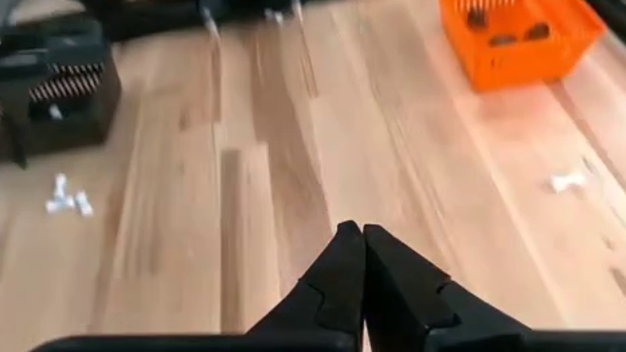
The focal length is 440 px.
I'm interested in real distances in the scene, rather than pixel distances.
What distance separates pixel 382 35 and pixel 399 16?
0.132ft

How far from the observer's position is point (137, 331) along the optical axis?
31.1 cm

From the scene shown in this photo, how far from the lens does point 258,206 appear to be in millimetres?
364

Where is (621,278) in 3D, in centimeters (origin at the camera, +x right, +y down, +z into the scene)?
(20.5, 6.8, 28.2)

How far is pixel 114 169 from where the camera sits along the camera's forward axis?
41.4 centimetres

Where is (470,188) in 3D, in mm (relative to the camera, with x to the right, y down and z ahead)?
(126, 10, 343)

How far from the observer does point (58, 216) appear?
38.8 cm

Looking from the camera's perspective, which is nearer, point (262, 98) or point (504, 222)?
point (504, 222)

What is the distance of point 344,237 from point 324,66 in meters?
0.392

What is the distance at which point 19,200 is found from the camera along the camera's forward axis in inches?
16.03

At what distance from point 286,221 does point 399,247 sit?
265mm

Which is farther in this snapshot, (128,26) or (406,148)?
(128,26)

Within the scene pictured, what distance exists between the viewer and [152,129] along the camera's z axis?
17.39 inches

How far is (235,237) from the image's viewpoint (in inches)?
13.73

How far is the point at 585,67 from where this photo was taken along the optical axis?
1.328 ft

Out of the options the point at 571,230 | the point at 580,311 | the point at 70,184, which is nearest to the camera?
the point at 580,311

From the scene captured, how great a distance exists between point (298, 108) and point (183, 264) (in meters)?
0.184

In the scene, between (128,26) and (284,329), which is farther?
(128,26)

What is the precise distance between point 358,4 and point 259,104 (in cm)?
19.7

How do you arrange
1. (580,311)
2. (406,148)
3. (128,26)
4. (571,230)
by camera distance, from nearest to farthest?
(580,311), (571,230), (406,148), (128,26)

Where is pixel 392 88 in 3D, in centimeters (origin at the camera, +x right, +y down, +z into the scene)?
(8.0, -8.8, 42.9)

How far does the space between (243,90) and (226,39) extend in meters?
0.103

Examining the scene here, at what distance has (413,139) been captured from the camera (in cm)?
38.4
